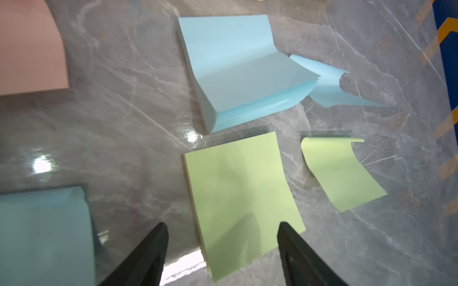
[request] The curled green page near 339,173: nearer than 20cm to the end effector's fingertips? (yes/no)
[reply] Yes.
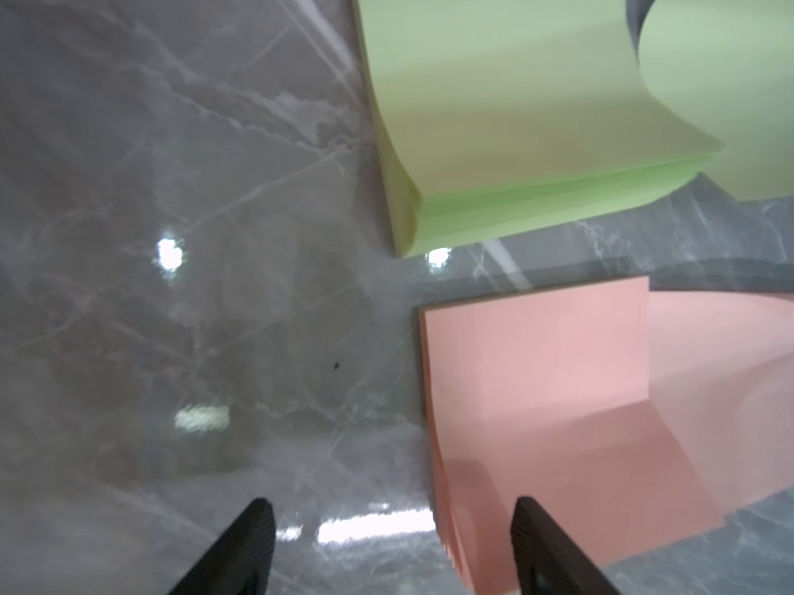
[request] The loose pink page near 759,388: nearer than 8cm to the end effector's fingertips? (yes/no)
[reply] No.
